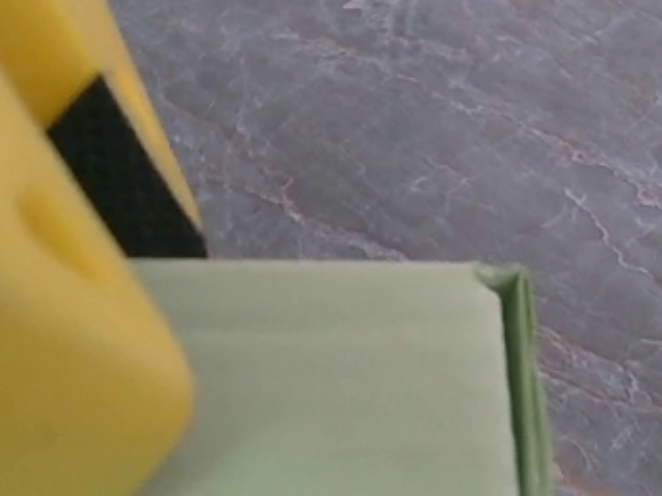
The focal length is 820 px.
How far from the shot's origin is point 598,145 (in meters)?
0.236

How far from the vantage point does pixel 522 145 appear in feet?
0.769

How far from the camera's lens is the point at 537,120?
24.3 cm

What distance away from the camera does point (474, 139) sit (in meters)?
0.236

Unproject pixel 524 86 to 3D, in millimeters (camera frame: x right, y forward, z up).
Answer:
(62, 256, 52)

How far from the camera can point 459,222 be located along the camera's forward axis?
0.689 feet

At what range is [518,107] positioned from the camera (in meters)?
0.247

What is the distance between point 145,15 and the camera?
0.274m

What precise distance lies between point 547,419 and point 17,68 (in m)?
0.135

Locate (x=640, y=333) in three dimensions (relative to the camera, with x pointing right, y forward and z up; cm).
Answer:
(7.3, 18.5, -2.0)

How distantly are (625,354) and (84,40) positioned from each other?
15.0 cm

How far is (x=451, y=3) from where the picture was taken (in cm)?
29.1

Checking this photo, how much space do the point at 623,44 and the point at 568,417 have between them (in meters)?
0.163

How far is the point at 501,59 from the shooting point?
0.874 ft

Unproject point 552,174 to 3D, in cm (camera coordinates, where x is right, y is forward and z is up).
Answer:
(6.3, 22.5, 2.1)
